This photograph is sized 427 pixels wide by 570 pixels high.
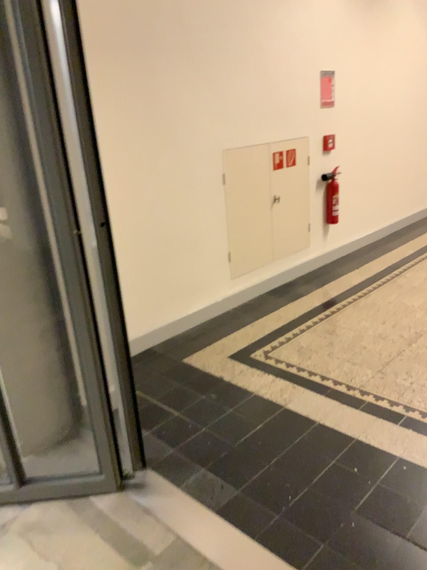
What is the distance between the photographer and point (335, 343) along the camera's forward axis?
3.11 m

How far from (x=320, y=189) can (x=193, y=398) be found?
2680mm

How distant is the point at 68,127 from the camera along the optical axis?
5.40 ft

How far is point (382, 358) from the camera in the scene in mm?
2836

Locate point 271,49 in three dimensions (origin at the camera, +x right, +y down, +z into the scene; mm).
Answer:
(452, -1764, 3674)

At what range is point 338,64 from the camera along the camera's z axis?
437 centimetres

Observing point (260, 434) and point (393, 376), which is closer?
point (260, 434)

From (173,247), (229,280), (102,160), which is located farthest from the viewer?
(229,280)

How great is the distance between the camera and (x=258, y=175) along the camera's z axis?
3.83 m

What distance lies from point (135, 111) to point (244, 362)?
5.49 feet

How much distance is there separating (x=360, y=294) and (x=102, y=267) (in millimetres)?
2632

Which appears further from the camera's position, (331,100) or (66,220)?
(331,100)

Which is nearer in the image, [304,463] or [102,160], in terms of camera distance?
[304,463]

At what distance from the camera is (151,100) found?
2971 mm

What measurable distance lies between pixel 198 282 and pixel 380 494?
202 cm

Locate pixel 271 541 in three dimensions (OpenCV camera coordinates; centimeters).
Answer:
(21, 93, 170)

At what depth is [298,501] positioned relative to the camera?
1.86 m

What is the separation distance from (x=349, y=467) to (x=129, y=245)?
1.80 m

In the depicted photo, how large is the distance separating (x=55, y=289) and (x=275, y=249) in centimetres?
268

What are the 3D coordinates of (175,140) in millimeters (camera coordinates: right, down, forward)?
(-244, -917, 3168)

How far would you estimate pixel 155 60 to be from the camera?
9.63 ft

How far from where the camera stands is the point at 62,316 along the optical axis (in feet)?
5.82

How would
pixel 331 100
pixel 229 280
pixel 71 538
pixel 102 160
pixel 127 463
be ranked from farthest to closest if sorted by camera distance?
pixel 331 100
pixel 229 280
pixel 102 160
pixel 127 463
pixel 71 538
